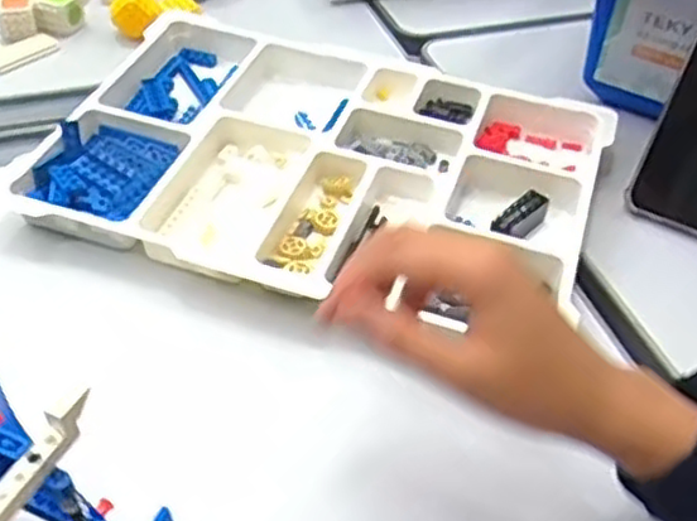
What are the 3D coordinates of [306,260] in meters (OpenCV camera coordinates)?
(-0.027, 0.000, 0.533)

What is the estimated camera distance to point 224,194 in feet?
1.902

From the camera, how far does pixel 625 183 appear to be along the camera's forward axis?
60.9cm

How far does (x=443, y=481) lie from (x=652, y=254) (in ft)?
0.777

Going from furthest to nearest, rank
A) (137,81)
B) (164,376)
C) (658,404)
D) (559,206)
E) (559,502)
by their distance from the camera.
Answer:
(137,81) → (559,206) → (164,376) → (559,502) → (658,404)

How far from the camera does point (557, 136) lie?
643mm

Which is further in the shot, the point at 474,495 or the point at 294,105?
the point at 294,105

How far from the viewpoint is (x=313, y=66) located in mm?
679

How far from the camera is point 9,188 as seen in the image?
1.779 feet

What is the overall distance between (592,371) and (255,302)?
227mm

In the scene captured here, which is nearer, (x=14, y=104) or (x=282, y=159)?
(x=282, y=159)

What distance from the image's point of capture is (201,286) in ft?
1.731

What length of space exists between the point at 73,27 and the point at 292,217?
326mm

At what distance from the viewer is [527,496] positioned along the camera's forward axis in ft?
1.464

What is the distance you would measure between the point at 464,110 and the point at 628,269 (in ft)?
0.588

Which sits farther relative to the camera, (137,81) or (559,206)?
(137,81)

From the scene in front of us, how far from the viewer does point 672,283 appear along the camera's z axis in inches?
22.53

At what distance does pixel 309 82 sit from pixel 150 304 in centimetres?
25.2

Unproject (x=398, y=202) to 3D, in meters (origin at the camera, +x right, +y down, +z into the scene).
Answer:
(0.034, -0.040, 0.577)

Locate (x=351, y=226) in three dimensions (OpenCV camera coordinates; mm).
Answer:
(2, -23, 554)

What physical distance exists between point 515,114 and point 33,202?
0.359m

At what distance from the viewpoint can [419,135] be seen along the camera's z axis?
2.040ft

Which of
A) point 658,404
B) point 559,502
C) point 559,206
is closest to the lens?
point 658,404
